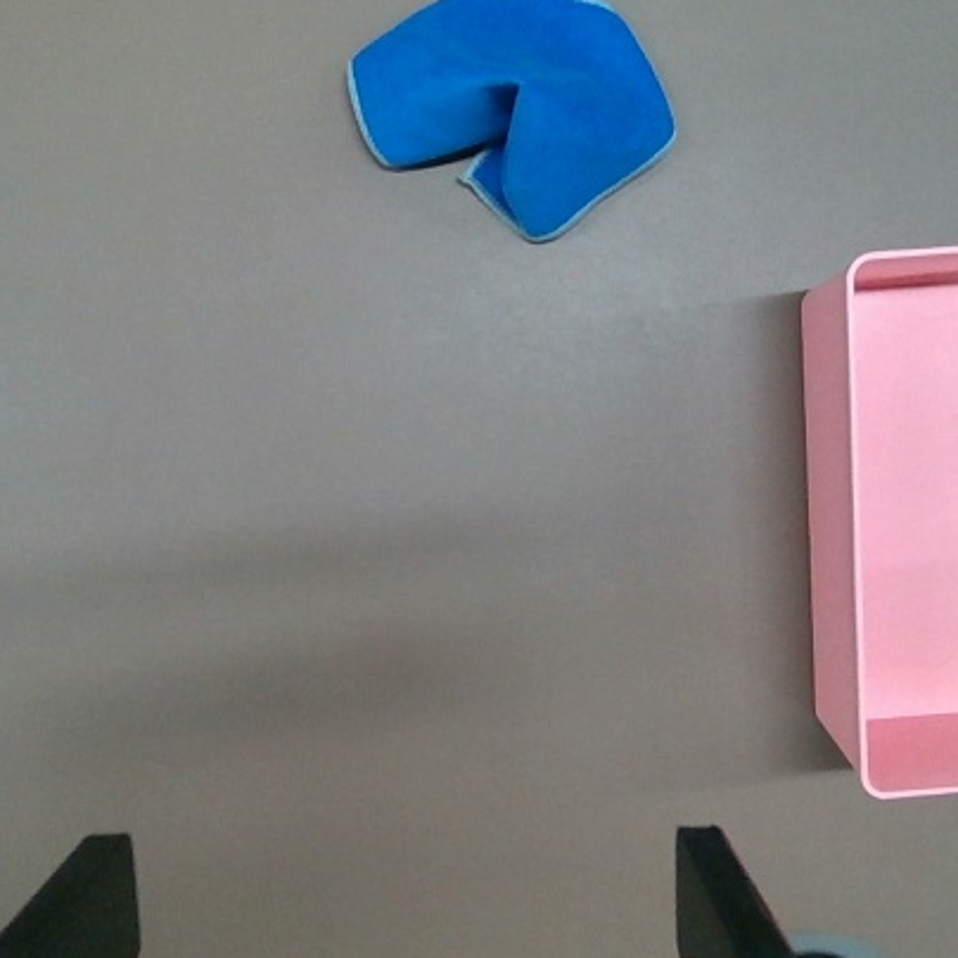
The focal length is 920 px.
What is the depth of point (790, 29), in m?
0.588
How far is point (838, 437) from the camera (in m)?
0.552
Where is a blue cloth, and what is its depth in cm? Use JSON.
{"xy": [520, 67], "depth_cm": 55.9}
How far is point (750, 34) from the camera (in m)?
0.588
